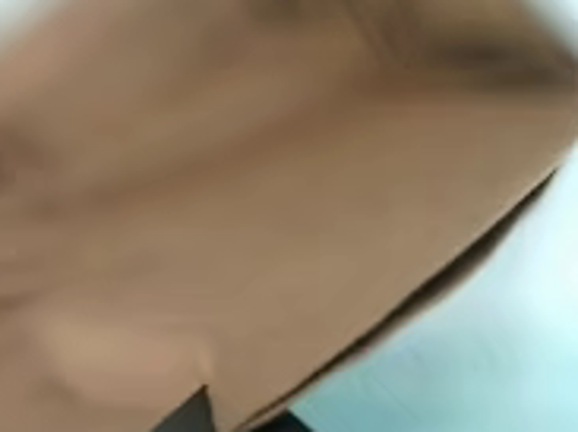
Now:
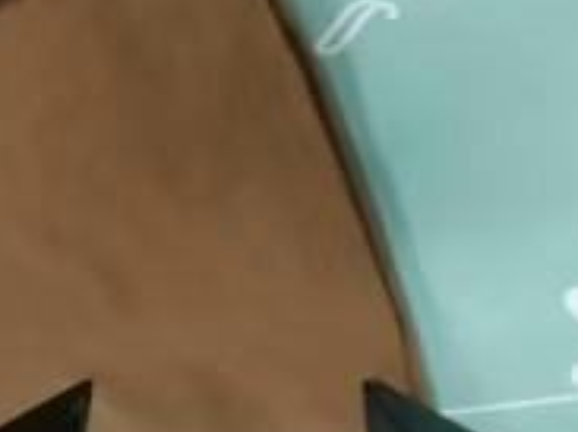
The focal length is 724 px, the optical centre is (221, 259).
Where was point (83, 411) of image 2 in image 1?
on the gripper
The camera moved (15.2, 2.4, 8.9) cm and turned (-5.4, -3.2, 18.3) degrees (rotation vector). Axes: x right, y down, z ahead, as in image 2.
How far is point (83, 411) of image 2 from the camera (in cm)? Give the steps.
Same point in image 1: it moves with the camera, so can't triangulate
Depth ≈ 18.4 cm
